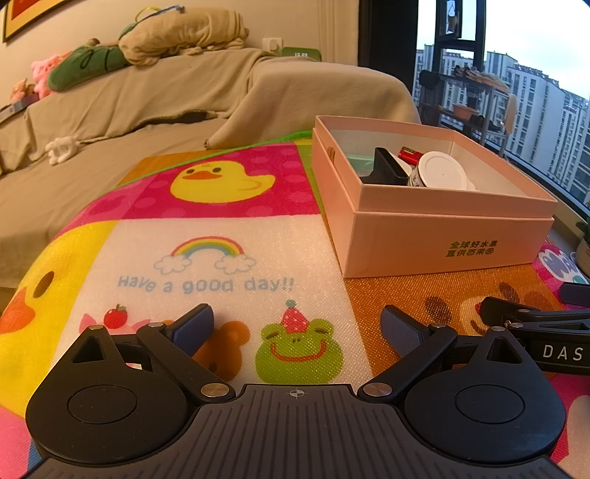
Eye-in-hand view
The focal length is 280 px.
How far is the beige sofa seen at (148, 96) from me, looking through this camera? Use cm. About 80.4 cm
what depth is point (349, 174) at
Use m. About 0.162 m
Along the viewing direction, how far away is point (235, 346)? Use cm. About 14.0 cm
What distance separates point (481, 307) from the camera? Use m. About 0.154 m
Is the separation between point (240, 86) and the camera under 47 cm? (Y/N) N
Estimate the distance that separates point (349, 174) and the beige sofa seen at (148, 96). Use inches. About 39.2 in
